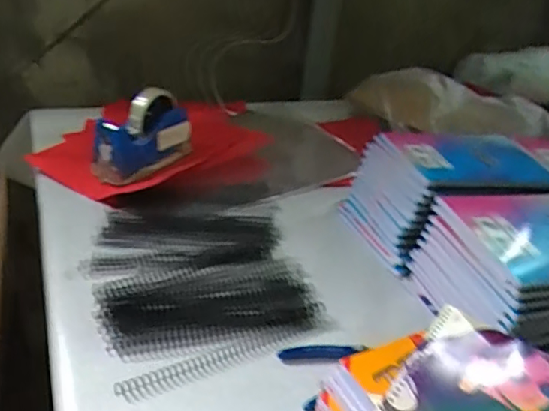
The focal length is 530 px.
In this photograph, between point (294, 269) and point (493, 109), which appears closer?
point (294, 269)

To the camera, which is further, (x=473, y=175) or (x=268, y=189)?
(x=268, y=189)

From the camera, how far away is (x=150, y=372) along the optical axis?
1.551ft

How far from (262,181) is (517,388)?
0.452 m

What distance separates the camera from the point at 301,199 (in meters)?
0.790

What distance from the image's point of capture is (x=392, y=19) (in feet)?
3.773

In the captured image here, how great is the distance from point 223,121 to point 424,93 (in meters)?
0.366

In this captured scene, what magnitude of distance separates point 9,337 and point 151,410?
2.586 feet

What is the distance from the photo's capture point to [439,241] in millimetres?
612

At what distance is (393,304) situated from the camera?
607mm

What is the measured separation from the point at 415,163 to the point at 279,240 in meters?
0.197

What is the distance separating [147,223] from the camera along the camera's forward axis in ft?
2.221

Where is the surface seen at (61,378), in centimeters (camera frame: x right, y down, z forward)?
(-19.0, 15.5, 47.3)

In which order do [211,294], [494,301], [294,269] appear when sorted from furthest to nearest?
[294,269]
[211,294]
[494,301]

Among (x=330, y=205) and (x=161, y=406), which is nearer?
(x=161, y=406)

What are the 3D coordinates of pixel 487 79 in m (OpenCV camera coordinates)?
(0.513, -0.304, 1.277)

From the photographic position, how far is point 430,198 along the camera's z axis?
25.06 inches

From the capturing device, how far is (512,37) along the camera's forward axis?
4.387ft

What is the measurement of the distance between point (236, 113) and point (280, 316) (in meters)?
0.541

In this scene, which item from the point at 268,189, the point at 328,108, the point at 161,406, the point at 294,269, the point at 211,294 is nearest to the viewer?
the point at 161,406

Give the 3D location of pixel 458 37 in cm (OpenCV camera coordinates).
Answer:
(44.1, -40.3, 127.4)

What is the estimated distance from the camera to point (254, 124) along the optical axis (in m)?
1.023

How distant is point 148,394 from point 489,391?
11.18 inches
